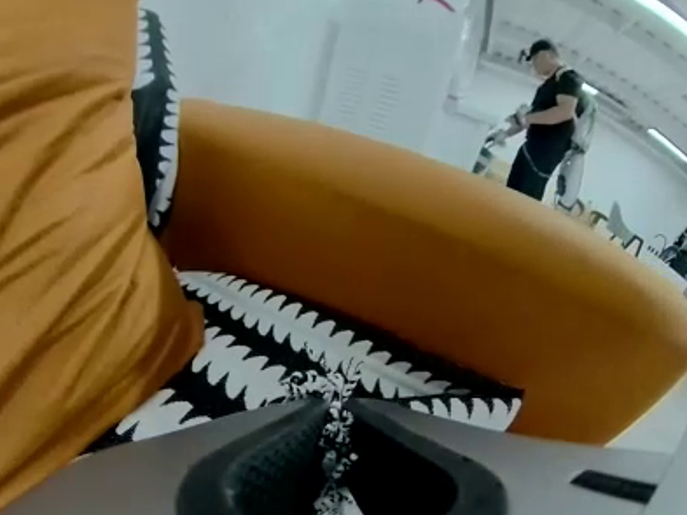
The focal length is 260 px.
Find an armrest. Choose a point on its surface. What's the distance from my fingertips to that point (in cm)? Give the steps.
Where the fingertips would meet: at (352, 394), depth ≈ 11.0 cm
Armrest: at (387, 234), depth ≈ 21.2 cm
Forward = object depth - fingertip depth = 21.2 - 11.0 = 10.2 cm
Right of the fingertips ≈ 3.5 cm
Down from the fingertips ≈ -8.4 cm
Straight-line distance = √(forward² + right² + down²) = √(10.2² + 3.5² + (-8.4)²) = 13.7 cm
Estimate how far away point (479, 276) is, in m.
0.19
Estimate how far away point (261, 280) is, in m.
0.28
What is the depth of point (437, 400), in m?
0.17
